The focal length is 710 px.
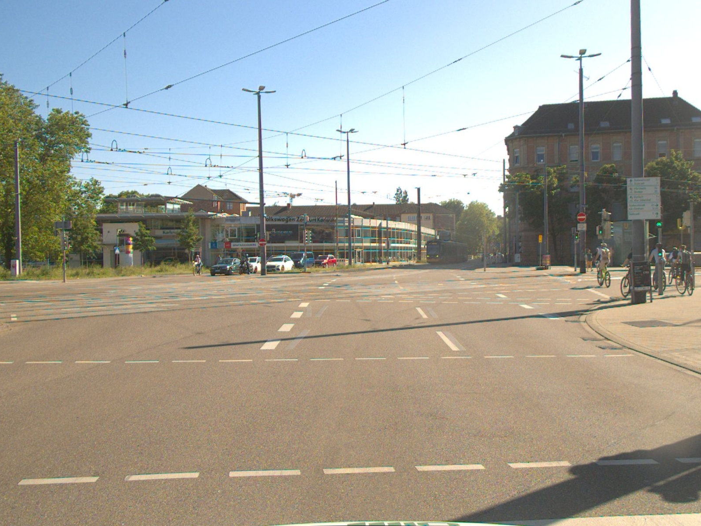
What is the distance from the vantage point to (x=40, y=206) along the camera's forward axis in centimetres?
7629

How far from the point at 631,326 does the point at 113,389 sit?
455 inches

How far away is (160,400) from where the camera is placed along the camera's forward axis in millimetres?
7729

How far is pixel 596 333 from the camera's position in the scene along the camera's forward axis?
1474 cm

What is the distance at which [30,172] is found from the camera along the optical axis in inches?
2647

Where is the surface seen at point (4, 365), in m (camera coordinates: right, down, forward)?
(-4.98, 1.40, 10.30)

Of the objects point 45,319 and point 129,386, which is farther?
point 45,319

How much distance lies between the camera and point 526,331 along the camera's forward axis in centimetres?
1498

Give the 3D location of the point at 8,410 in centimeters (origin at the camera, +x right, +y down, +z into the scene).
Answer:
(-346, 142, 725)

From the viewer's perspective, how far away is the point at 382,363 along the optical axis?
34.6 feet

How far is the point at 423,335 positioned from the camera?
1415 cm

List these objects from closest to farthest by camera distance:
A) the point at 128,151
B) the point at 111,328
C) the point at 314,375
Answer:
the point at 314,375
the point at 111,328
the point at 128,151

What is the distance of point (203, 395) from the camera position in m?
8.09

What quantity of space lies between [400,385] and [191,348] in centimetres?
496

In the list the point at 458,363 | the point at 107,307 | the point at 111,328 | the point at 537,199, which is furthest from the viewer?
the point at 537,199

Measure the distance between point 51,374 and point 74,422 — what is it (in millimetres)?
2859

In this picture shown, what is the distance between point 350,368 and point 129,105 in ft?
42.4

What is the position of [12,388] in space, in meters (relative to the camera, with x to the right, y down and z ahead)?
(-4.00, 1.41, 8.47)

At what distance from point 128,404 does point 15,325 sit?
9879 millimetres

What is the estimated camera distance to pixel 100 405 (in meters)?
7.52

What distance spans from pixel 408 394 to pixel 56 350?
6.77m

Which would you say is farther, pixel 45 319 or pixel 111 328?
pixel 45 319

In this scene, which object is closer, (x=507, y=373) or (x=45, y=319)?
(x=507, y=373)
